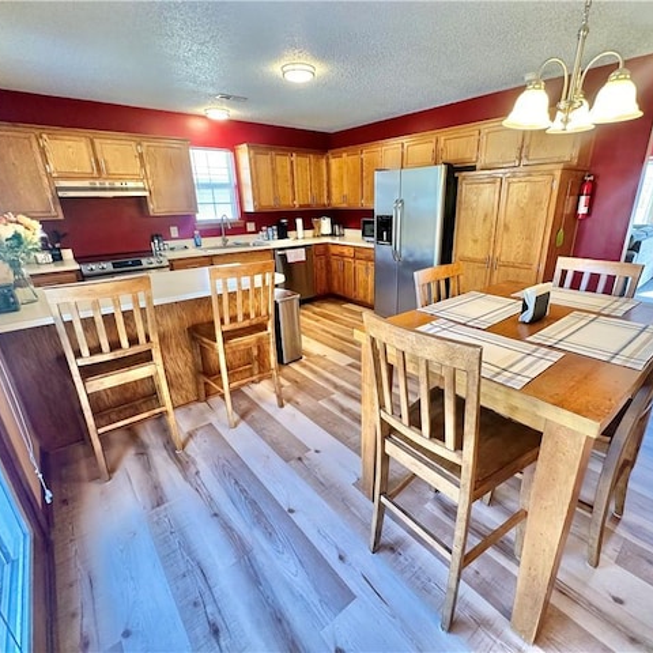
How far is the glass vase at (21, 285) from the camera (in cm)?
213.1
